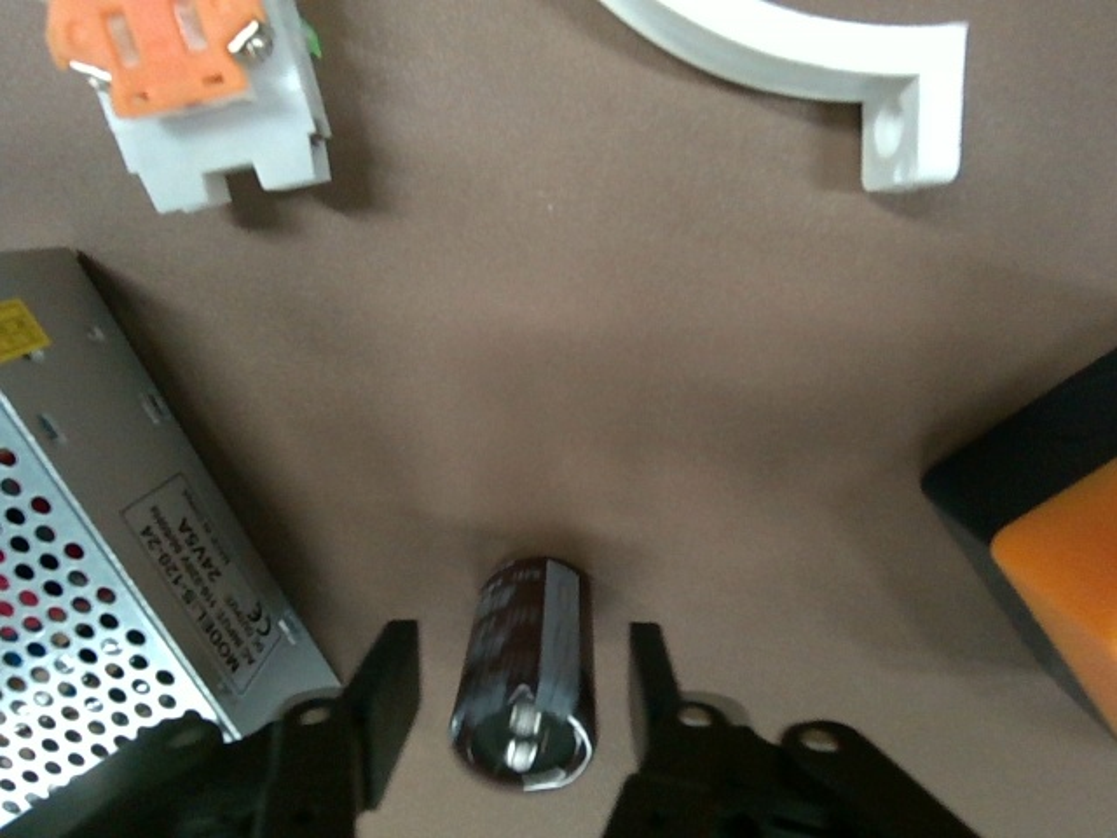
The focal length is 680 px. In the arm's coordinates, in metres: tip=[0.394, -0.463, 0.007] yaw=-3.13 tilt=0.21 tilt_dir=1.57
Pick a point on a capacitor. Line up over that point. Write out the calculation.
Capacitor: at (524, 673)
Where the gripper would land: (521, 682)
Error right in the picture ≈ 0.003 m
Error up in the picture ≈ 0.023 m
Picture right, in the arm's axes = (cos(yaw), sin(yaw)) = (cos(-3.13), sin(-3.13)) = (-1.000, -0.012)
Picture up, in the arm's axes = (-sin(yaw), cos(yaw)) = (0.012, -1.000)
Move = error right × picture right + error up × picture up = 0.003 × (-1.000, -0.012) + 0.023 × (0.012, -1.000) = (-0.003, -0.023) m
Goal = tip + move = (0.394, -0.463) + (-0.003, -0.023) = (0.391, -0.486) m
Distance to move = √((-0.003)² + (-0.023)²) = 0.023 m
Lined up before the move (within 0.02 m)? 0.023 ≥ 0.02, so no
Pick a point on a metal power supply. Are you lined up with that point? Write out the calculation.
Metal power supply: at (105, 559)
Where the gripper would land: (521, 682)
Error right in the picture ≈ -0.076 m
Error up in the picture ≈ 0.048 m
Picture right, in the arm's axes = (cos(yaw), sin(yaw)) = (cos(-3.13), sin(-3.13)) = (-1.000, -0.012)
Picture up, in the arm's axes = (-sin(yaw), cos(yaw)) = (0.012, -1.000)
Move = error right × picture right + error up × picture up = -0.076 × (-1.000, -0.012) + 0.048 × (0.012, -1.000) = (0.077, -0.047) m
Goal = tip + move = (0.394, -0.463) + (0.077, -0.047) = (0.471, -0.510) m
Distance to move = √(0.077² + (-0.047)²) = 0.090 m
Lined up (within 0.02 m)? 0.090 ≥ 0.02, so no
